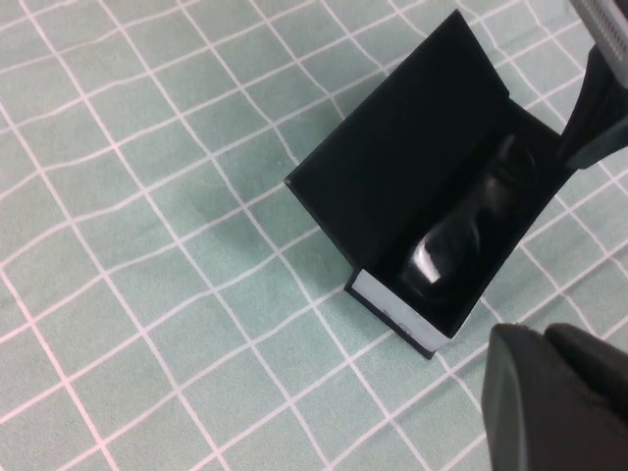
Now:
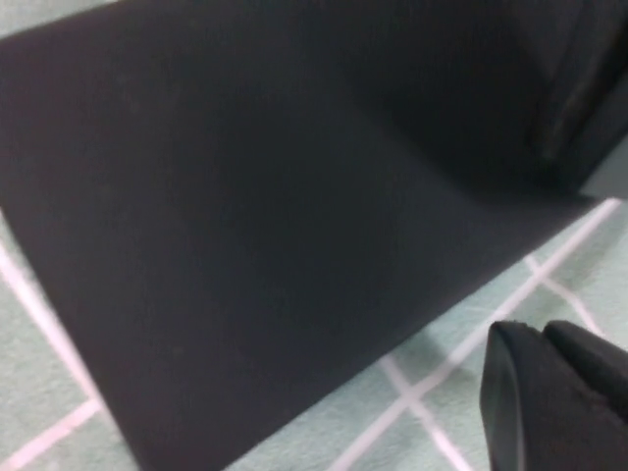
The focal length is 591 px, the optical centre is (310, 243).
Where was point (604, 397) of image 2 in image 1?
on the gripper
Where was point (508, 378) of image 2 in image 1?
on the gripper
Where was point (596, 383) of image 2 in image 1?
on the gripper
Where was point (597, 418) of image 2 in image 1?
on the gripper
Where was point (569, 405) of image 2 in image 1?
on the gripper
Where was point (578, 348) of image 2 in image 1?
on the gripper
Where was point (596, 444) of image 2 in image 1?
on the gripper
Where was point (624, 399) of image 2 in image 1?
on the gripper
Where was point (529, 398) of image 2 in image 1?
on the gripper
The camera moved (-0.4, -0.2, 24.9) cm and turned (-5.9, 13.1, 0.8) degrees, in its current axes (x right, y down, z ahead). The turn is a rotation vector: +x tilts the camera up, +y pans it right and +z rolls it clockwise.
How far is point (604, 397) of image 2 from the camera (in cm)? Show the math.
Match in image 1: it moves with the camera, so can't triangulate
Estimated depth ~ 8.2 cm
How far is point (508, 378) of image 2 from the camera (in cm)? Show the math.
Match in image 1: it moves with the camera, so can't triangulate
Estimated depth ~ 8.9 cm
